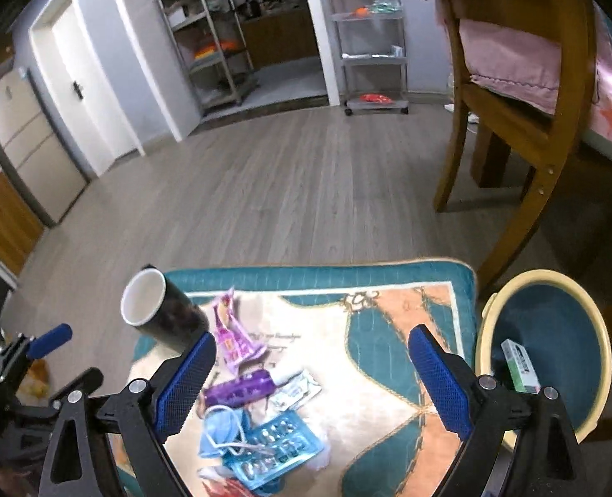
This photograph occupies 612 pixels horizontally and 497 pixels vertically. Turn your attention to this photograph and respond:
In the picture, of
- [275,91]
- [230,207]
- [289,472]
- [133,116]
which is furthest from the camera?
[275,91]

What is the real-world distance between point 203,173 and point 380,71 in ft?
3.55

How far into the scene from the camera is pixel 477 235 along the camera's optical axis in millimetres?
615

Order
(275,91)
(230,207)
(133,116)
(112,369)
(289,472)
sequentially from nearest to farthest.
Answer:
(289,472) < (112,369) < (230,207) < (133,116) < (275,91)

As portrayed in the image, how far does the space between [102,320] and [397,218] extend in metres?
1.09

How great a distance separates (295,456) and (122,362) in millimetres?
695

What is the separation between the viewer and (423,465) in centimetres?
18.0

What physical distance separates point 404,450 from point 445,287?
0.699 feet

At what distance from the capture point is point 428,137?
968 millimetres

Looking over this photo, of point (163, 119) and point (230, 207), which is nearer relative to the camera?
point (230, 207)

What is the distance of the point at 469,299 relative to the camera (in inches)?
11.29

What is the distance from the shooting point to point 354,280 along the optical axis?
347mm

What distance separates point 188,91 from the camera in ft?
5.25

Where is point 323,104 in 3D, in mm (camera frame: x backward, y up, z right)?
(-1411, 896, 99)

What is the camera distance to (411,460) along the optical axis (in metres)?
0.19

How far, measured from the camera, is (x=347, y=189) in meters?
0.84

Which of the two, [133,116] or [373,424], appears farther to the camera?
[133,116]

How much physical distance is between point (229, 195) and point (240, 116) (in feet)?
3.10

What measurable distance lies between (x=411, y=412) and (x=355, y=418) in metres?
0.07

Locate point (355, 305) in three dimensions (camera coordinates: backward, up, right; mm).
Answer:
(-326, -74, 65)

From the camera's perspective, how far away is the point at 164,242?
2.891 ft

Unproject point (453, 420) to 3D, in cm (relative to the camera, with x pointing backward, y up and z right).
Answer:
(-6.1, -5.7, 4.9)

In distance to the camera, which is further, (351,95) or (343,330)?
(351,95)
